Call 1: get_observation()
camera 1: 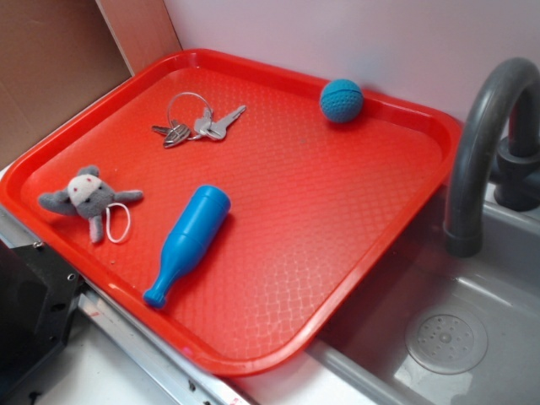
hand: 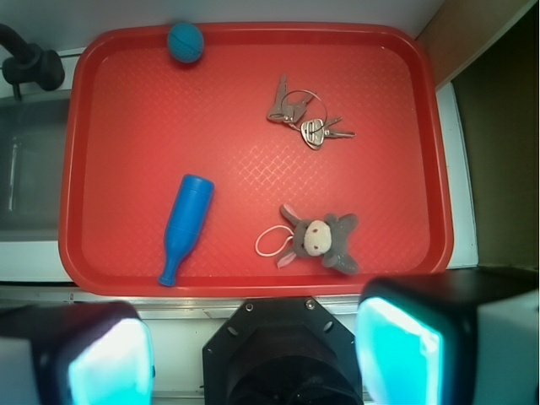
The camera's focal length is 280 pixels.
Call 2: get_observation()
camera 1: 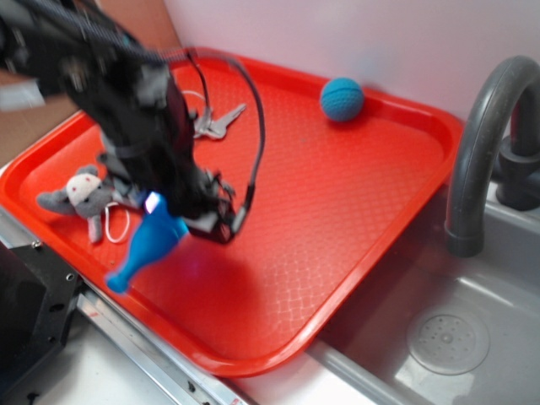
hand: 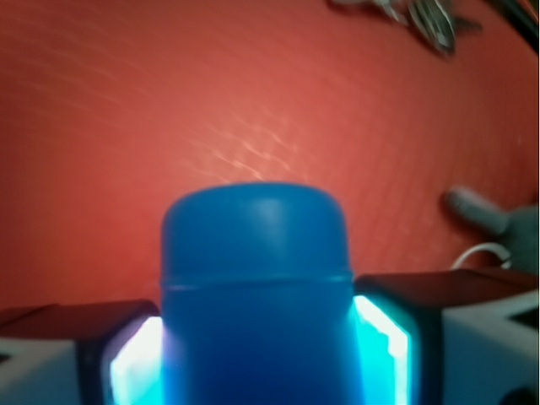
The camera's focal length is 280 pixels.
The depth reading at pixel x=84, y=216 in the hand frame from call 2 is 10.1 cm.
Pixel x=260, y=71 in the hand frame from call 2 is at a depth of 11.5 cm.
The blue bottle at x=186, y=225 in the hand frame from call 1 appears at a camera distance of 26.8 cm.
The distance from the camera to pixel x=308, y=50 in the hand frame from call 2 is 11.9 cm.
